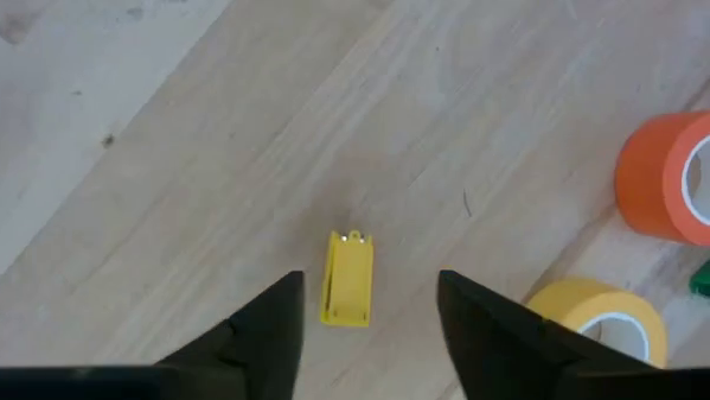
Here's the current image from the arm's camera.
Camera view: the orange tape roll left or right of the gripper?
A. right B. left
A

Give the lateral move that would center the gripper on the little yellow stapler.
left: 0.4 cm

How far above or below the gripper's pointing line does the orange tape roll sit in the in-hand camera?
up: 1.5 cm

Teleop check — nudging the hand 3 cm forward, would it still be short of the orange tape roll?
A. No B. Yes
B

